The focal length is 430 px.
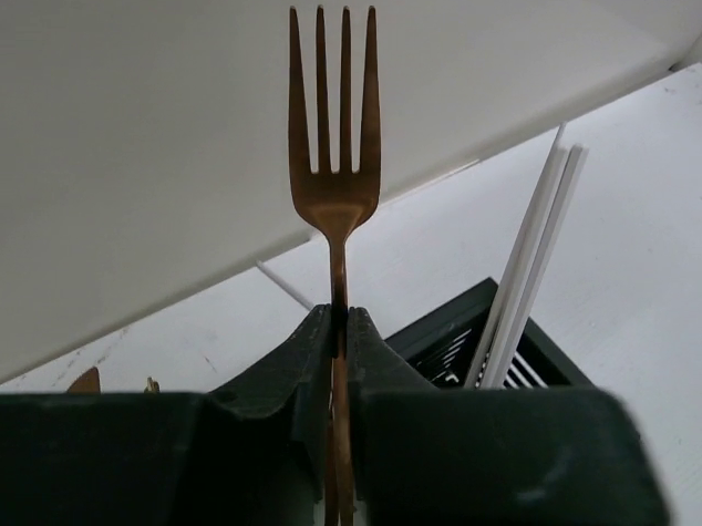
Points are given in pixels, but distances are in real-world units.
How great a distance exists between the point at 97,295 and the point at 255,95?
19.1cm

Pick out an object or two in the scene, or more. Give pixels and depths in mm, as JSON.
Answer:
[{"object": "black caddy", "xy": [441, 329], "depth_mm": 228}, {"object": "white sticks", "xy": [529, 251], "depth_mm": 214}, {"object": "copper fork", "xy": [336, 196], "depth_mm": 129}]

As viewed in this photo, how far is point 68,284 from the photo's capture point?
0.302 m

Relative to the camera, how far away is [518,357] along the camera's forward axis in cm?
23.9

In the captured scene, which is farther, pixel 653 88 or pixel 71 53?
pixel 653 88

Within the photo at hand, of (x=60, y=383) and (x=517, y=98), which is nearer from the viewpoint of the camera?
(x=60, y=383)

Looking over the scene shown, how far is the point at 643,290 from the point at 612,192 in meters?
0.130

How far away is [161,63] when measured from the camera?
22.9 centimetres

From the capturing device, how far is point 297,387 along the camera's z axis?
8.0 centimetres

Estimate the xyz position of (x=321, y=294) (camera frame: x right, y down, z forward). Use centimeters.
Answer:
(-2.6, 2.8, 38.6)

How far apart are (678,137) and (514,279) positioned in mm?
491

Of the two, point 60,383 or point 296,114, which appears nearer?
point 296,114

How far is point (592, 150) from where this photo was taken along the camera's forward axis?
0.518m

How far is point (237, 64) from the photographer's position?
0.254 meters

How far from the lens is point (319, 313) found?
13.5 centimetres

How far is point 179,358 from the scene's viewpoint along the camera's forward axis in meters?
0.347

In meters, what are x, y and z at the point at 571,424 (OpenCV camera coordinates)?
(0.017, 0.012, 0.032)

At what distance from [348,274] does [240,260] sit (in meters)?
0.098
